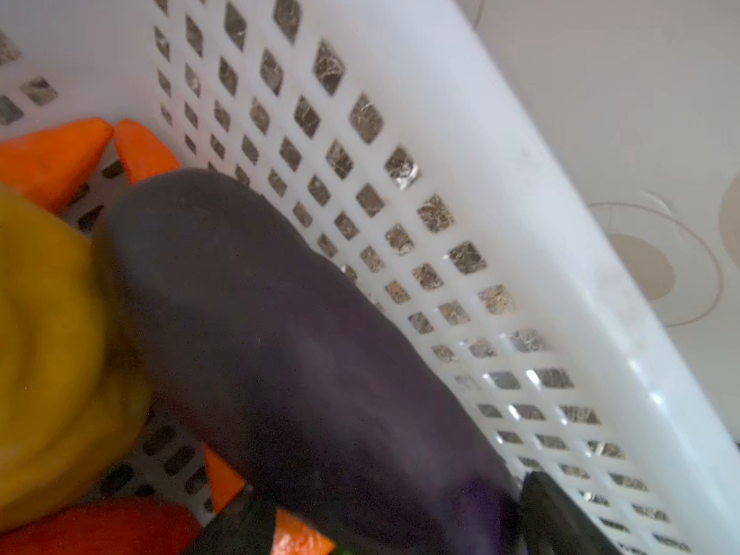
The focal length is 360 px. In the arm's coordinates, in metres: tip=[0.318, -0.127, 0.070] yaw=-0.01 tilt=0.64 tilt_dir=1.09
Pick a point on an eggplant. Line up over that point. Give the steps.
Eggplant: pixel (281, 367)
Where the gripper would land: (395, 493)
Error right in the image ≈ -0.030 m
Error up in the image ≈ 0.034 m
Image right, in the arm's axes = (cos(yaw), sin(yaw)) = (cos(-0.01), sin(-0.01)) = (1.000, -0.010)
Image up, in the arm's axes = (-sin(yaw), cos(yaw)) = (0.010, 1.000)
Move = error right * image right + error up * image up = -0.030 * (1.000, -0.010) + 0.034 * (0.010, 1.000) = (-0.030, 0.034) m
New position = tip + move = (0.318, -0.127) + (-0.030, 0.034) = (0.288, -0.093) m
Length of the move = sqrt((-0.030)^2 + 0.034^2) = 0.045 m
Lined up before the move (within 0.02 m)? 0.045 >= 0.02, so no
